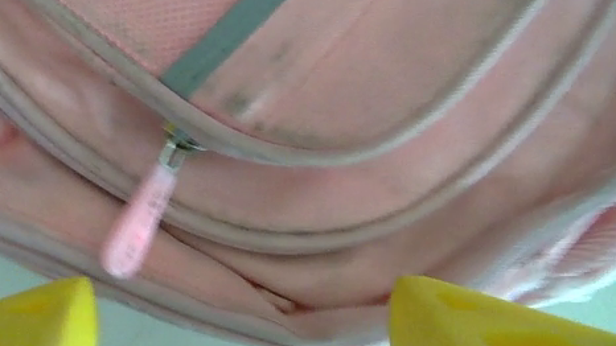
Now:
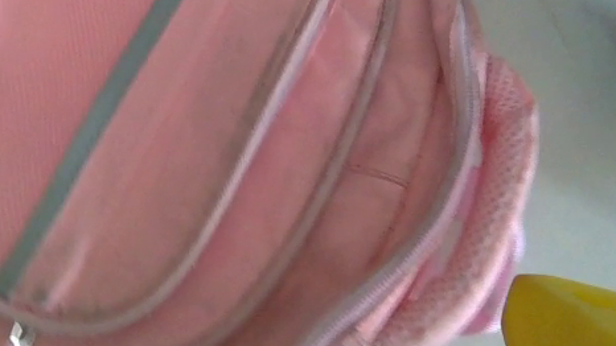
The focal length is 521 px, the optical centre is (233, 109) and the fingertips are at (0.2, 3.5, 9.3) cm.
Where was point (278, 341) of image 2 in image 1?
[450, 245]
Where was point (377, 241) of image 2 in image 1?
[554, 177]
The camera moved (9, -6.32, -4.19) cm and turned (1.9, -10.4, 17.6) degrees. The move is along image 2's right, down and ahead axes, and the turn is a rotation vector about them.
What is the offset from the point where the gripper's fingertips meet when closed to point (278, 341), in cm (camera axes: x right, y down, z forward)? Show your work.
Match in image 1: (450, 245)
Lens distortion: small
Corrected for the turn = (450, 245) rotated by (-1.9, 10.4, -17.6) degrees = (612, 183)
Shift in x = 612 − 278 = 334 px
Pixels from centre = 612 − 233 = 379 px
Depth = (focal length × move right − pixels from centre × move ahead) / shift = (521 × 9 − 379 × (-4.19)) / 334 = (4689 − (-1588.01)) / 334 = 6277.01 / 334 = 18.8 cm
Right of the camera = (x − centre x) × depth / focal length = (278 − 233) × 18.8 / 521 = 1.6 cm
Down from the camera = (y − centre y) × depth / focal length = (341 − 109) × 18.8 / 521 = 8.4 cm
From the fingertips = (right, down, depth) − fingertips = (1.6, 8.4, 18.8) − (0.2, 3.5, 9.3) = (1.4, 4.9, 9.5) cm
Would closing now pinch that exact spot? no
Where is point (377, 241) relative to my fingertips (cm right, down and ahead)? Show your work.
Match in image 1: (554, 177)
Lens distortion: small
Corrected for the turn = (554, 177) rotated by (-1.9, 10.4, -17.6) degrees = (712, 74)
Shift in x = 712 − 377 = 335 px
Pixels from centre = 712 − 233 = 479 px
Depth = (focal length × move right − pixels from centre × move ahead) / shift = (521 × 9 − 479 × (-4.19)) / 335 = (4689 − (-2007.01)) / 335 = 6696.01 / 335 = 20.0 cm
Right of the camera = (x − centre x) × depth / focal length = (377 − 233) × 20.0 / 521 = 5.5 cm
Down from the camera = (y − centre y) × depth / focal length = (241 − 109) × 20.0 / 521 = 5.1 cm
From the fingertips = (right, down, depth) − fingertips = (5.5, 5.1, 20.0) − (0.2, 3.5, 9.3) = (5.3, 1.6, 10.7) cm
Would closing now pinch that exact spot? no
